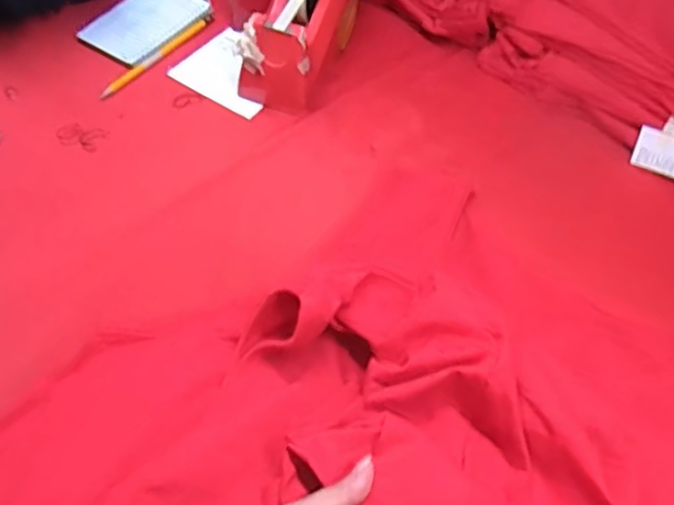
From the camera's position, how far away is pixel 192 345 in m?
0.519

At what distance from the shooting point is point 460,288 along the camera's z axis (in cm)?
49.2

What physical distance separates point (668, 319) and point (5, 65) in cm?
69.5

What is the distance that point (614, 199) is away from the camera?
668 millimetres

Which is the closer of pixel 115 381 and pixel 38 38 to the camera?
pixel 115 381

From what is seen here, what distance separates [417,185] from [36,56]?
1.405ft

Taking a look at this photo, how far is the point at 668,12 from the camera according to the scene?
66.6 centimetres

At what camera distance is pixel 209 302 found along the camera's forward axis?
0.551 metres

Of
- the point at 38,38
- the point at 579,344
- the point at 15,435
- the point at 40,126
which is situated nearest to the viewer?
the point at 15,435

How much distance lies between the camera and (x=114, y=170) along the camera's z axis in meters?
0.642

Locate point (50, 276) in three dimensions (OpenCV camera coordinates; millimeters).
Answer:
(-235, 20, 556)

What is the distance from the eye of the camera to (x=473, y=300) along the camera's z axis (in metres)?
0.485

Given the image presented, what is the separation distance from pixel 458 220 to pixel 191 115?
297 mm

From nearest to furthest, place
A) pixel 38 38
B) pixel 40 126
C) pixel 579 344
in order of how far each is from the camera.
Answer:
1. pixel 579 344
2. pixel 40 126
3. pixel 38 38

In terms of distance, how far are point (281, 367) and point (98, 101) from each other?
0.372 metres

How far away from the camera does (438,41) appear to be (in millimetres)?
794

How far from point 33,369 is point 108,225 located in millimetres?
146

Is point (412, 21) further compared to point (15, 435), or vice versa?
point (412, 21)

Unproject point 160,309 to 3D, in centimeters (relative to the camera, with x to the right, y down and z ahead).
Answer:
(-14.2, 4.6, 54.5)

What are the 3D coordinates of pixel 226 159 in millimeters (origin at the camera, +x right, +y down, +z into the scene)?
(-109, -93, 665)

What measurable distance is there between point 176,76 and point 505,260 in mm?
400

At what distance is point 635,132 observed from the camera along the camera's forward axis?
692mm
